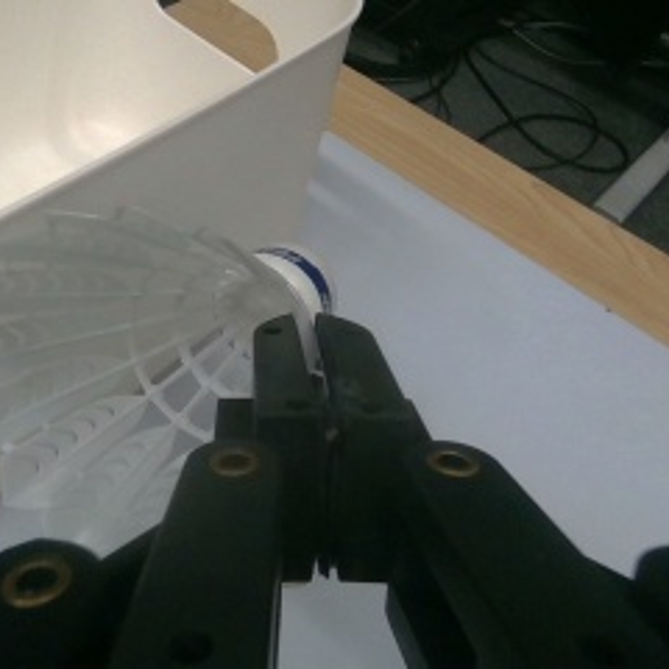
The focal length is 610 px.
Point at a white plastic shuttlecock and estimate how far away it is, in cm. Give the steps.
Pixel: (124, 302)
Opposite edges: (4, 472), (195, 232)
Size in the image = sqrt((195 - 4)^2 + (472 - 232)^2) = 307 px
Actual size ≈ 7.7 cm
Depth = focal length * actual size / size in the image = 610 * 7.7 / 307 = 15.3 cm
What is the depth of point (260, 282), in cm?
16.2
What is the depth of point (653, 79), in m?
1.622
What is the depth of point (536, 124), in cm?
148.5
